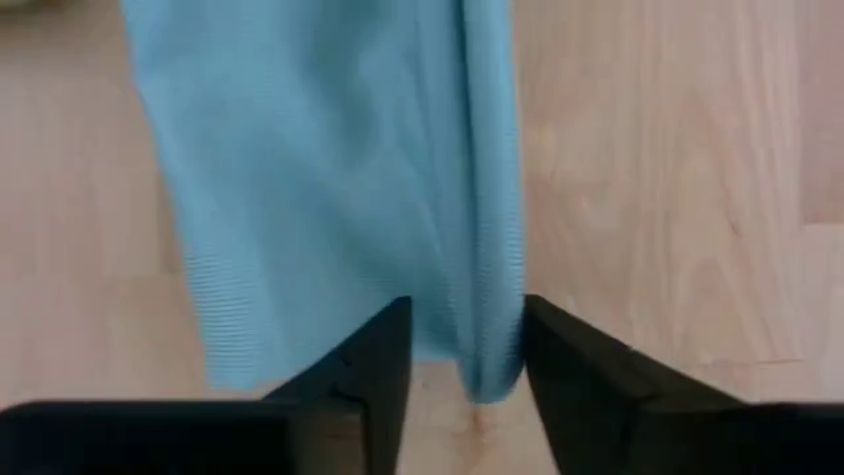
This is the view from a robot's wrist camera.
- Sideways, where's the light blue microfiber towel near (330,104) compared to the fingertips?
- Left 4 centimetres
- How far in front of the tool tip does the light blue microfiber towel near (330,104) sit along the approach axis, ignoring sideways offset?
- 4 centimetres
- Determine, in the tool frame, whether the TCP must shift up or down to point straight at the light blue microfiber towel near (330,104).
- Up
